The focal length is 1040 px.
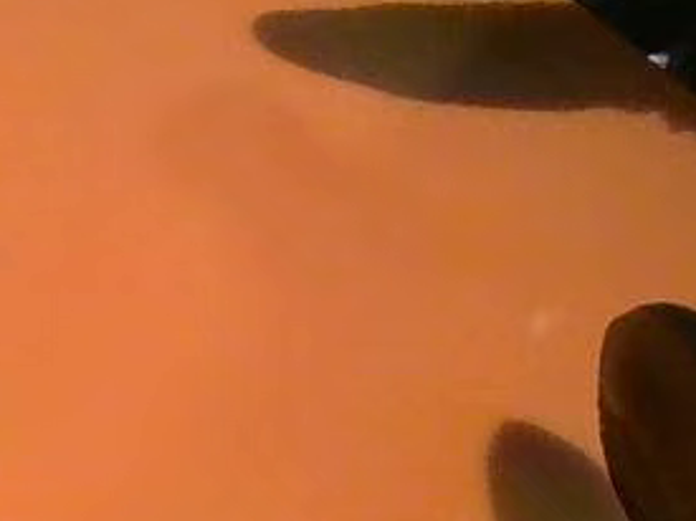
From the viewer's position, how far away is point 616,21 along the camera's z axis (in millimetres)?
185

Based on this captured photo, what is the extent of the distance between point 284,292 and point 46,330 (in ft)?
0.09

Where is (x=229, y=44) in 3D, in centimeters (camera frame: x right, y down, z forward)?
(-1.9, -3.4, 16.3)

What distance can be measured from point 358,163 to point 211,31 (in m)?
0.04

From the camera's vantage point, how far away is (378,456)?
0.11 meters

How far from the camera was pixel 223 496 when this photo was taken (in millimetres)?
100

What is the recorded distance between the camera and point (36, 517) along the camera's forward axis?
94 mm

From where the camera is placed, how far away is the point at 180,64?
15.6 cm

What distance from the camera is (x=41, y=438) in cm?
10.1

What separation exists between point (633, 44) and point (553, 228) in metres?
0.06

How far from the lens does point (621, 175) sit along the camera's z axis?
0.15 metres

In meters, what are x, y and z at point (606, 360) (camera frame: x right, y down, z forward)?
(0.024, 0.009, 0.103)

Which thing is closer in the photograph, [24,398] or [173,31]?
[24,398]

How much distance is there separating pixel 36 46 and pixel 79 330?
0.194ft

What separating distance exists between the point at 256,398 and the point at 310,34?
0.08 metres

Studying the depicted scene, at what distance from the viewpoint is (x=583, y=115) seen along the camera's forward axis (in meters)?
0.16

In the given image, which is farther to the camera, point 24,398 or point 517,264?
point 517,264

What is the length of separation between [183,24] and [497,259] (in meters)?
0.07

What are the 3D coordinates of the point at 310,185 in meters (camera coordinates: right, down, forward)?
(-0.005, -0.010, 0.141)

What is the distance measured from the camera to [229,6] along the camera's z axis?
17.0 cm
